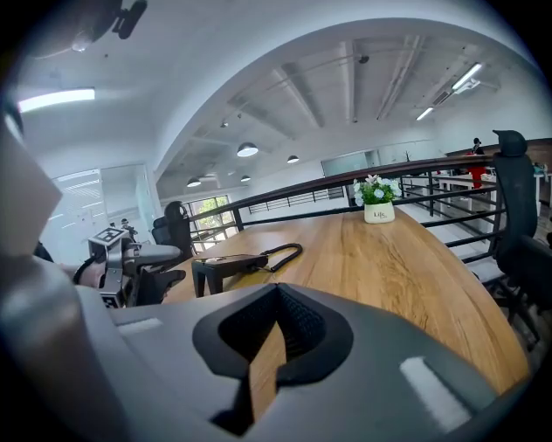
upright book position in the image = Not found
distance from camera to the surface at [167, 170] (millimeters) = 3706
potted plant (x, y) = [378, 200]
